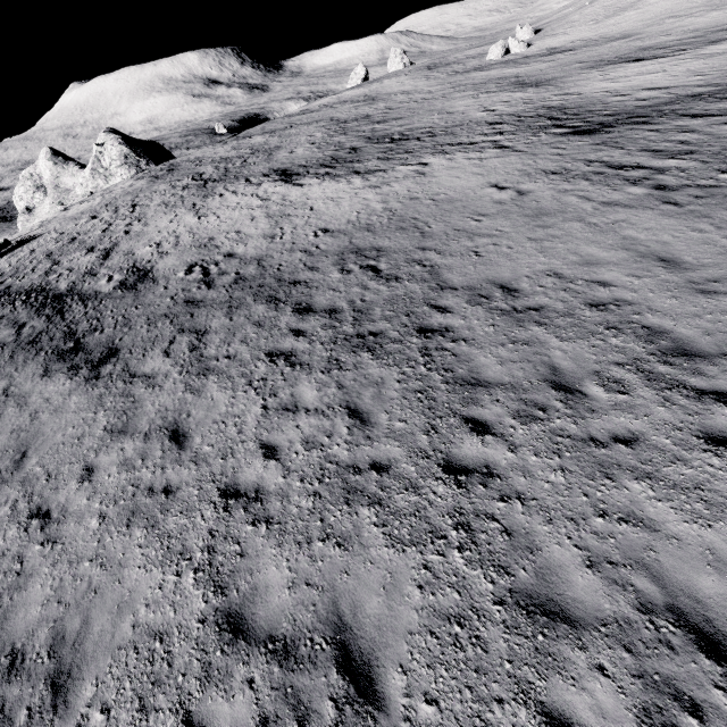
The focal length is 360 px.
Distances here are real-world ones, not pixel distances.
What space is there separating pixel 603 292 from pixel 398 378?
5752 mm

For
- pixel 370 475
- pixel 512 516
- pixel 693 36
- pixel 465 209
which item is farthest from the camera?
pixel 693 36

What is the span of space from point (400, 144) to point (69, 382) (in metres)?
27.0

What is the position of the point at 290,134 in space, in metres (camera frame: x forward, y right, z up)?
(44.62, -8.99, 28.10)

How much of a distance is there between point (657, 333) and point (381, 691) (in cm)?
828

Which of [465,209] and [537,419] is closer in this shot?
[537,419]

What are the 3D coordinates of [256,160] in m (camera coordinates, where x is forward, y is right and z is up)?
(35.09, -10.36, 19.58)

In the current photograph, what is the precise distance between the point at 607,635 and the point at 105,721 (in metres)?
6.20

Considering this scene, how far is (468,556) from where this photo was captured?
516 centimetres

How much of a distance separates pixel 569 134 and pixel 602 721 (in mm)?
25767

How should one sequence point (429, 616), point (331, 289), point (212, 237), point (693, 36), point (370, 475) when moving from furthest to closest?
point (693, 36), point (212, 237), point (331, 289), point (370, 475), point (429, 616)

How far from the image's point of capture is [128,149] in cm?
4684

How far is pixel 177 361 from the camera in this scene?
1054 centimetres

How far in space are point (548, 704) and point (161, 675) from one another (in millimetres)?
4740

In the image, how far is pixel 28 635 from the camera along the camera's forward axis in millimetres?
5500

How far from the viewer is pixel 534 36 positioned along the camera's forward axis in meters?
65.3

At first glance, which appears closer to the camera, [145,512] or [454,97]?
[145,512]

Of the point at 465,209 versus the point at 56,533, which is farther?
the point at 465,209

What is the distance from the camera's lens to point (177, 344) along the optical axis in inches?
444

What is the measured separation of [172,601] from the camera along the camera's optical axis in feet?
18.0

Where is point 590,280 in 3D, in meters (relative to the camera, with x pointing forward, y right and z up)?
(9.66, 6.02, 2.22)

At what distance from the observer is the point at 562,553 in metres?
4.95

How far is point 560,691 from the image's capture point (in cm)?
396
